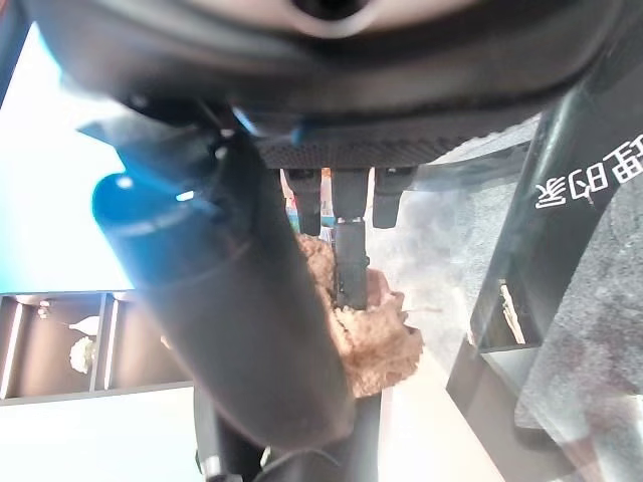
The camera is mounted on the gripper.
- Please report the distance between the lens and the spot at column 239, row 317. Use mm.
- 68mm
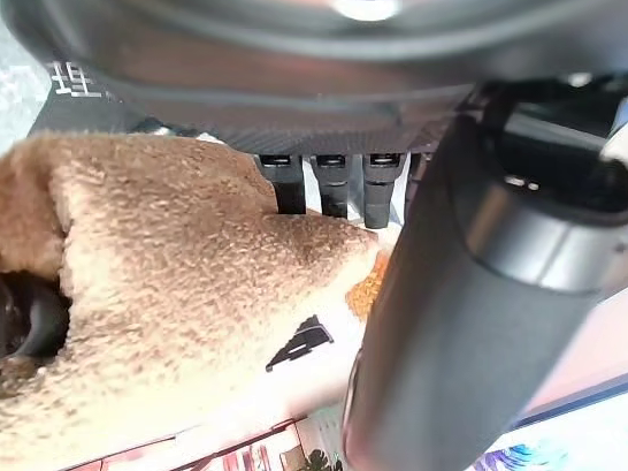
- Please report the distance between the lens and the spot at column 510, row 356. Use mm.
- 57mm
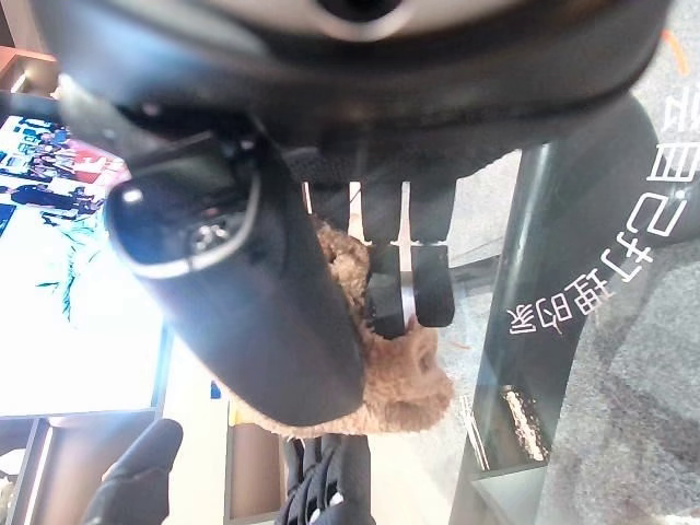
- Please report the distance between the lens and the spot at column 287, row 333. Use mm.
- 74mm
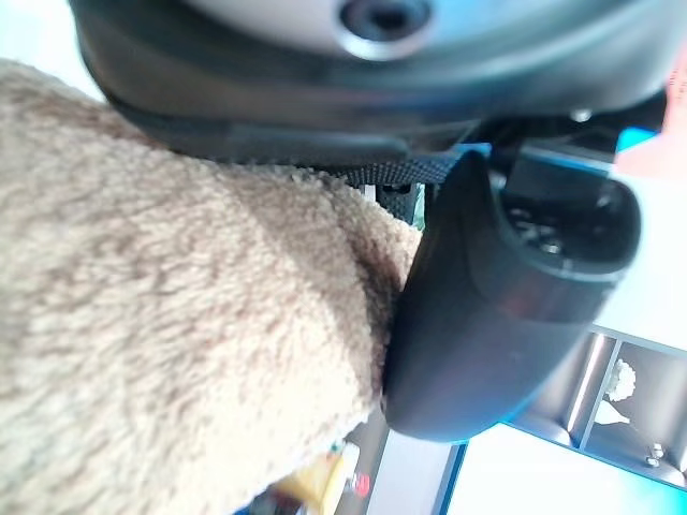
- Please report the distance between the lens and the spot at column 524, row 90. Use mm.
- 46mm
